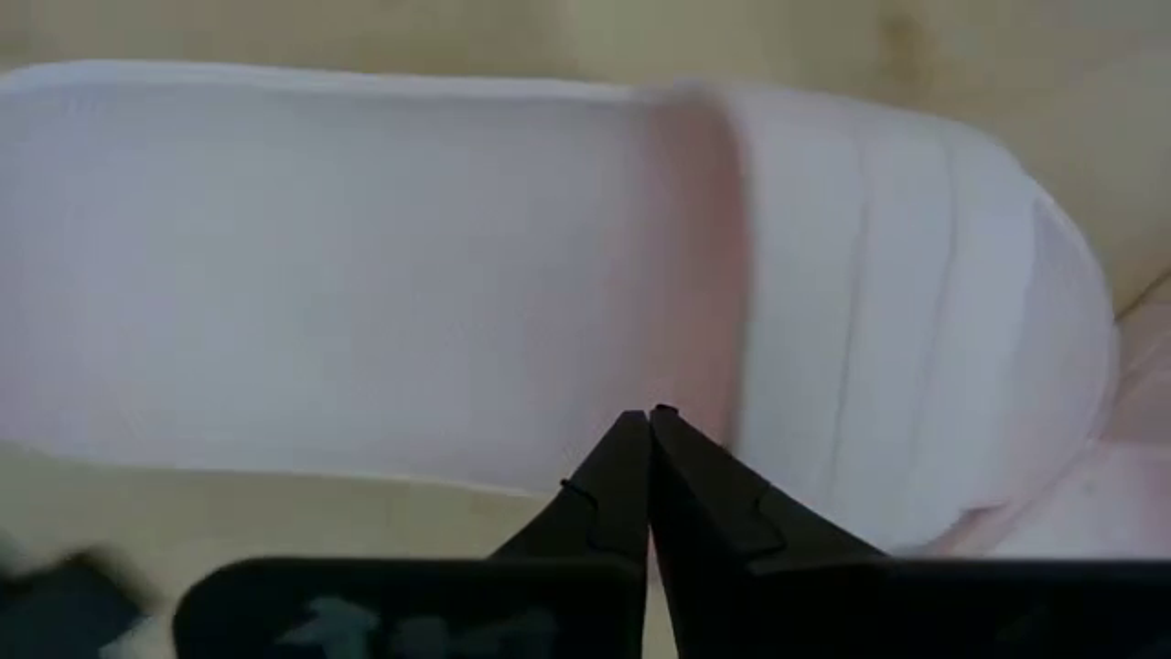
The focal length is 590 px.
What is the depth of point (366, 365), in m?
0.13
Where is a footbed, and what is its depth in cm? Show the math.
Pixel: (604, 396)
Endpoints: (525, 492), (570, 83)
Apparent size = √((570 − 525)² + (492 − 83)²) = 411 px
Real size ≈ 9.8 cm
Depth = focal length × real size ÷ apparent size = 590 × 9.8 ÷ 411 = 14.1 cm
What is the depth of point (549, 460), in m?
0.14
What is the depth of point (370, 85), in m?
0.13
